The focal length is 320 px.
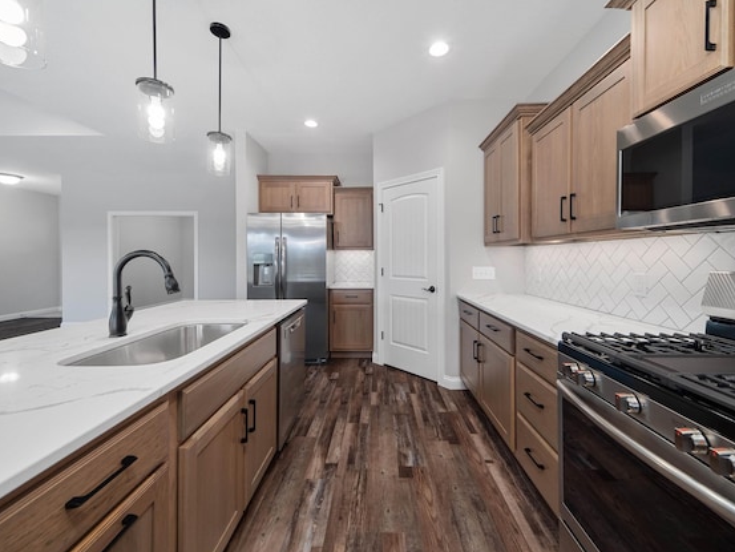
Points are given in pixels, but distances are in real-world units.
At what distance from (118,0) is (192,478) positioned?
2712 millimetres

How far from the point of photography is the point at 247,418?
1.48 meters

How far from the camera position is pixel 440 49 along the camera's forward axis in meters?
2.36

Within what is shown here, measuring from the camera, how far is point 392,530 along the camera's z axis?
152cm

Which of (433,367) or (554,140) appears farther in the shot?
(433,367)

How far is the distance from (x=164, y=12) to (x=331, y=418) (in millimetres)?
3061

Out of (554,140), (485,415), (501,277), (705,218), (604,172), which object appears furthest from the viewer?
(501,277)

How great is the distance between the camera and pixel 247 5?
6.54ft

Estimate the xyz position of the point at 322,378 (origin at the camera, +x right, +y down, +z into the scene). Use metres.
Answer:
(-0.48, 1.11, 3.56)

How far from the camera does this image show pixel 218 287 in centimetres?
558

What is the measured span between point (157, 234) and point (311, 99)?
5733mm

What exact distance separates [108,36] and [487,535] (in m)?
3.87

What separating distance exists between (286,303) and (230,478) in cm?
128

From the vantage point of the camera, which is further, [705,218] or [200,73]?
[200,73]

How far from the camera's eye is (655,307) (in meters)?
1.56

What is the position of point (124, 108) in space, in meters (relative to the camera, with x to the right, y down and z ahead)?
(-2.65, -1.84, 3.56)

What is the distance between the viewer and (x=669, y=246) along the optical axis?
149cm

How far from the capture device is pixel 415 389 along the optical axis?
314cm

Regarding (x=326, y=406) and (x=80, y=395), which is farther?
(x=326, y=406)

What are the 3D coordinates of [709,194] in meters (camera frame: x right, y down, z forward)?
(1.08, -0.26, 0.96)

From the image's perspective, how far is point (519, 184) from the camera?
236cm

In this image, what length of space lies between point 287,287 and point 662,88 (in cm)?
364

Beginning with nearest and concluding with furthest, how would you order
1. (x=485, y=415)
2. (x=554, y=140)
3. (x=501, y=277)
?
(x=554, y=140) → (x=485, y=415) → (x=501, y=277)
